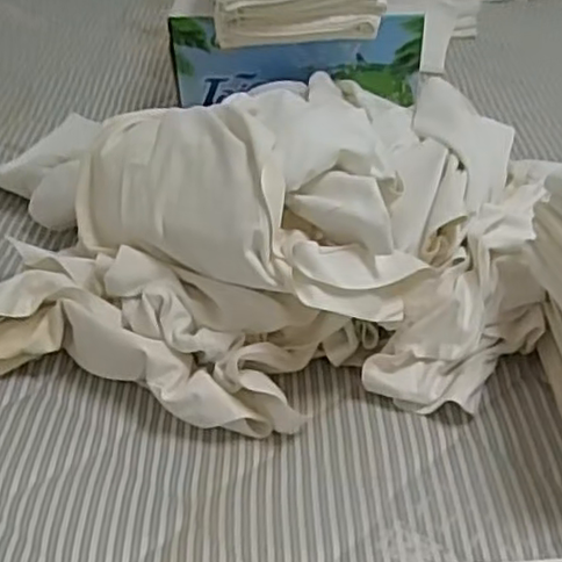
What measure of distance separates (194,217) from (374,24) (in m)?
0.437

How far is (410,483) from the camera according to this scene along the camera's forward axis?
0.603m

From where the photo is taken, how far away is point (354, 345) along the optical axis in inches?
26.92

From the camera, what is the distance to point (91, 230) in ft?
2.442

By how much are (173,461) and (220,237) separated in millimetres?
189

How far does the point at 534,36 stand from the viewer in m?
1.373

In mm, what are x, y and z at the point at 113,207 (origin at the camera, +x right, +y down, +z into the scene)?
(-154, -68, 708)

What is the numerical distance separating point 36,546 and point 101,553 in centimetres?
4.7

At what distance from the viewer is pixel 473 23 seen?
1341 millimetres

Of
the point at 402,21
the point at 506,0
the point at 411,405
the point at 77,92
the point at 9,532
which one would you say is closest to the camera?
the point at 9,532

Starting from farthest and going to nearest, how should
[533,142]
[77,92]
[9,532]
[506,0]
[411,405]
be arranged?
[506,0] > [77,92] > [533,142] > [411,405] > [9,532]

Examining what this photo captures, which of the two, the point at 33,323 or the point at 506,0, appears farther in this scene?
the point at 506,0

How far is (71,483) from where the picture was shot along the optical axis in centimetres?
61.4

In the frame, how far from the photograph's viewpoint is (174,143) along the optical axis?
0.684 m

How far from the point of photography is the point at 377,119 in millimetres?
802

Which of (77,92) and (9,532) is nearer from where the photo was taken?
(9,532)

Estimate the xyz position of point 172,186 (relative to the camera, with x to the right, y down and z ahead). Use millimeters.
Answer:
(-94, -82, 667)

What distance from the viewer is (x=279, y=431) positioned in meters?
0.653

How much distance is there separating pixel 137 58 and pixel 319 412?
0.849m

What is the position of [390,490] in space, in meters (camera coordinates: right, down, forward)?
(0.086, 0.164, 0.600)

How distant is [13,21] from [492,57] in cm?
86.4

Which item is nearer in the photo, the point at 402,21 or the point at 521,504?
the point at 521,504

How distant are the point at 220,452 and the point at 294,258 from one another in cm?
17.6
